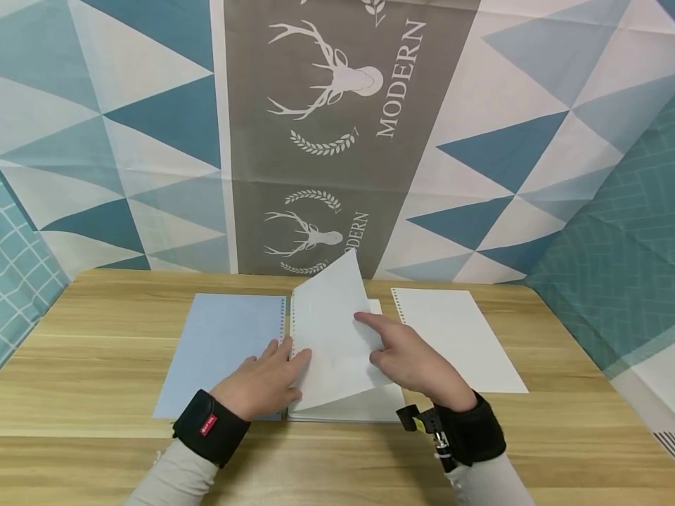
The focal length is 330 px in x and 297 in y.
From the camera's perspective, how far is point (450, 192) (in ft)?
1.905

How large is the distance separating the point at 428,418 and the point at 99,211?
2.030 ft

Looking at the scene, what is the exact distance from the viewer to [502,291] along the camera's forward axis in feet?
2.530

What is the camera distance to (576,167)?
57.6 centimetres

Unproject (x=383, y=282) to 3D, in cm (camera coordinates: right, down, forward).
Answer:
(10.1, 7.3, 74.4)

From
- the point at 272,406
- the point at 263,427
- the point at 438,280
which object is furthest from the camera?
the point at 438,280

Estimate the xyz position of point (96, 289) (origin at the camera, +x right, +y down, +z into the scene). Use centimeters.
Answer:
(-47.5, 8.0, 59.7)

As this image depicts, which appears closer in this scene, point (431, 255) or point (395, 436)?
point (395, 436)

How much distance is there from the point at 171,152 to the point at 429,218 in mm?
459

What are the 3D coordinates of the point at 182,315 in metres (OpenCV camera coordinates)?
(-0.290, 0.130, 0.586)

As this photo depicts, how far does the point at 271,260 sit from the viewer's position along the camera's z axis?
26.55 inches

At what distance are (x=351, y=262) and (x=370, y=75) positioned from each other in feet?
0.984

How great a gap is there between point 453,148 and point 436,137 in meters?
0.034

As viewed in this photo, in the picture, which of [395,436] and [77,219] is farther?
[77,219]

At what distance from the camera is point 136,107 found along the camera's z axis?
44.4cm

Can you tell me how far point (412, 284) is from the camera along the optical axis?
2.453ft

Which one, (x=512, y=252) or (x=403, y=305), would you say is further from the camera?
(x=512, y=252)

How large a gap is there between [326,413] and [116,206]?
52.1cm

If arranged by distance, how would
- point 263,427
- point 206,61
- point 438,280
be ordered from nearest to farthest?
point 206,61, point 263,427, point 438,280

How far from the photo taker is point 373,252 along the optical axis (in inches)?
26.39

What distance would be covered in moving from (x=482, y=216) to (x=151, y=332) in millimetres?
637

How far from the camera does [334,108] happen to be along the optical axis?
465mm

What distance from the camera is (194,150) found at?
0.489 m
